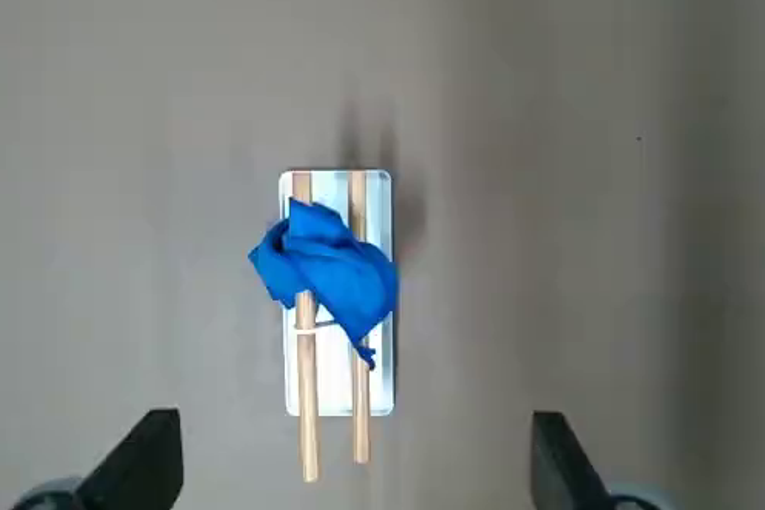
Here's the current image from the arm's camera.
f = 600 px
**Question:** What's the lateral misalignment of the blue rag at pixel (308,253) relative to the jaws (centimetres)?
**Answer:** Left 5.7 cm.

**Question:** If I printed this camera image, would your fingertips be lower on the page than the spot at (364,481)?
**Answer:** No.

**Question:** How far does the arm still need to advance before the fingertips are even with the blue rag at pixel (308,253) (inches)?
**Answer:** About 11.0 in.

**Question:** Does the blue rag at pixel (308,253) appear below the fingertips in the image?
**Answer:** No.

